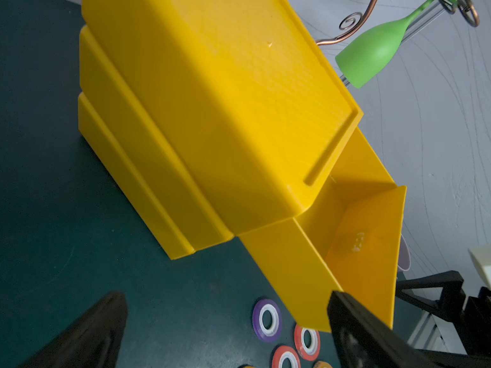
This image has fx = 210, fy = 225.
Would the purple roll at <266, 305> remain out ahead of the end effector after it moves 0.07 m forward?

Yep.

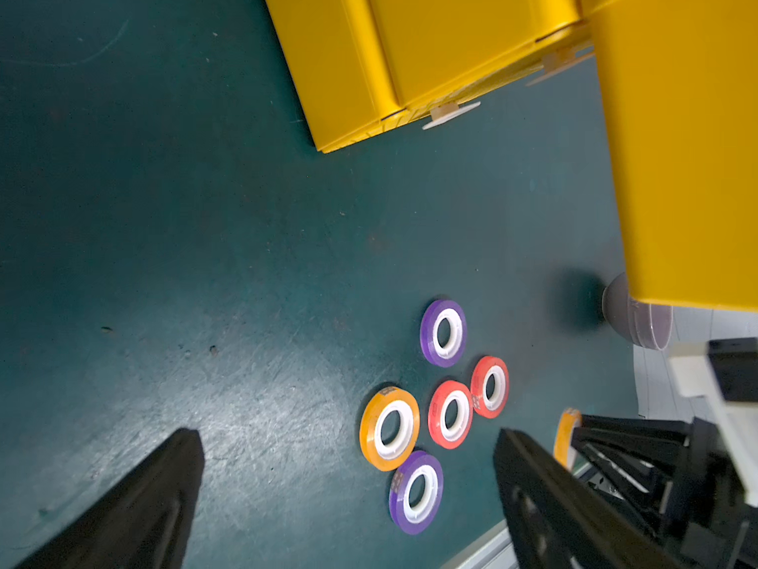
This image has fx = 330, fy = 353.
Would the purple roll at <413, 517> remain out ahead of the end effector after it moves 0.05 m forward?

Yep.

